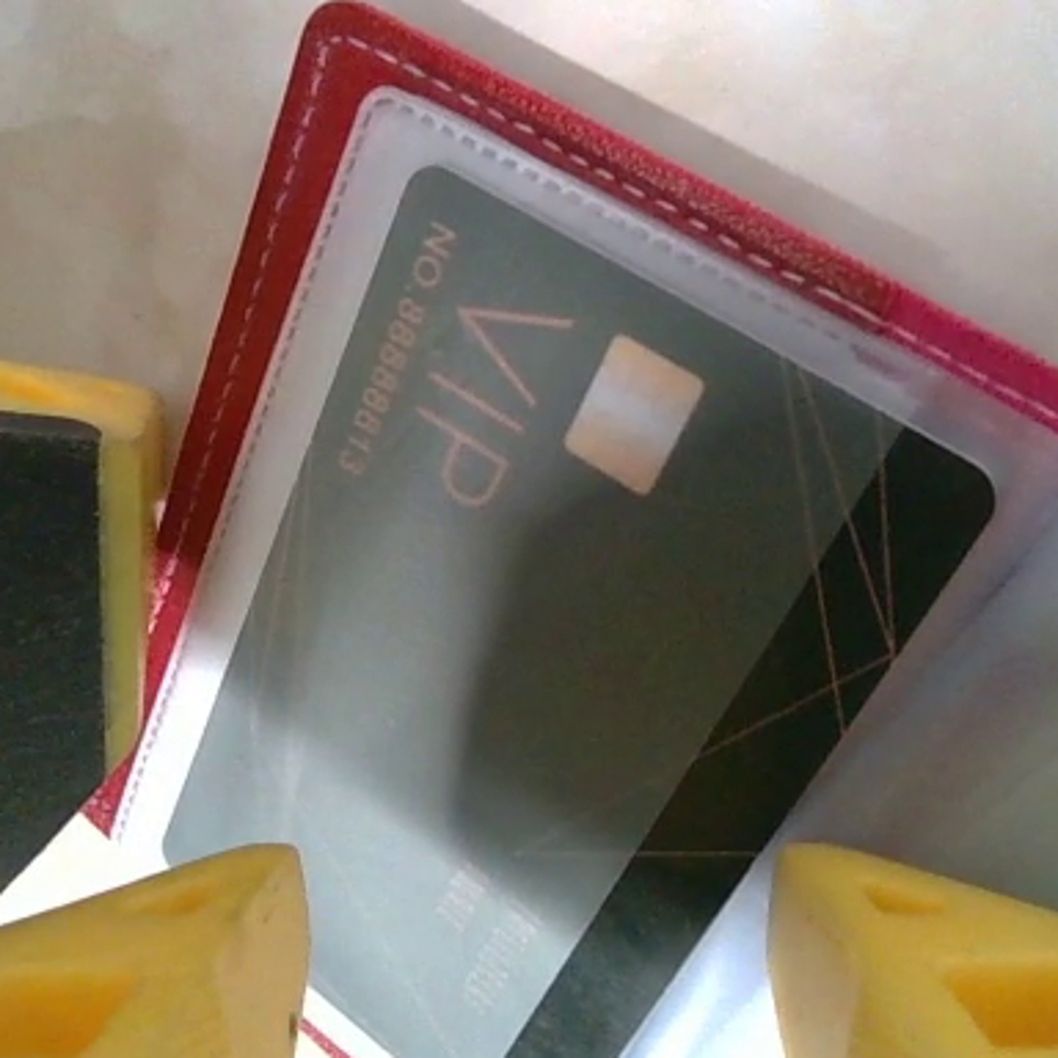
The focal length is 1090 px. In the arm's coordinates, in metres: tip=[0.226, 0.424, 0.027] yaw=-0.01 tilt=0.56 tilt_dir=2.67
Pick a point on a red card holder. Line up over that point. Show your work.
Red card holder: pixel (298, 230)
Going straight down, the gripper lands at: (619, 814)
Error right in the image: about -0.036 m
Error up in the image: about 0.057 m
Image right, in the arm's axes = (cos(yaw), sin(yaw)) = (cos(-0.01), sin(-0.01)) = (1.000, -0.010)
Image up, in the arm's axes = (-sin(yaw), cos(yaw)) = (0.010, 1.000)
Move = error right * image right + error up * image up = -0.036 * (1.000, -0.010) + 0.057 * (0.010, 1.000) = (-0.035, 0.057) m
Target = tip + move = (0.226, 0.424) + (-0.035, 0.057) = (0.191, 0.481) m
Distance to move = sqrt((-0.035)^2 + 0.057^2) = 0.067 m
Lined up before the move (within 0.02 m)? 0.067 >= 0.02, so no
